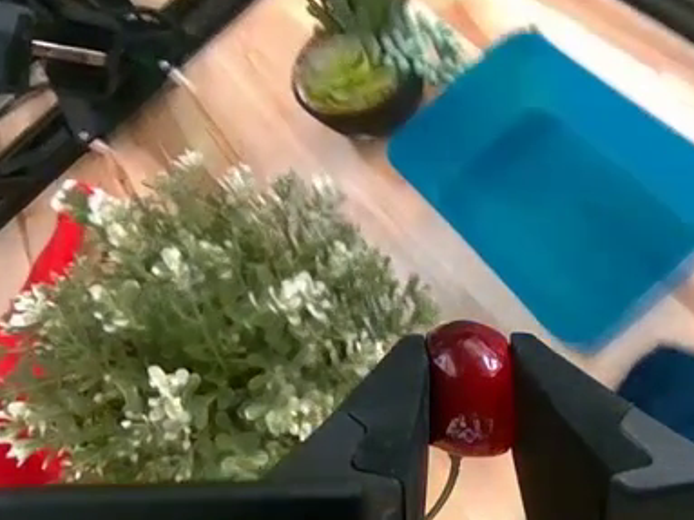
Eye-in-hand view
### please estimate depth for pixel (x=64, y=296)
In metres, please.
0.240 meters

### Order the teal tupperware tub near (x=569, y=205) and pixel (x=38, y=194) by distance to the camera: which is closest?
the teal tupperware tub near (x=569, y=205)

### What's farther from the viewpoint: pixel (x=553, y=270) or pixel (x=187, y=57)?
pixel (x=187, y=57)

### Work out how far pixel (x=232, y=287) is from the camera's viewpoint. In metres, please.
0.233 meters

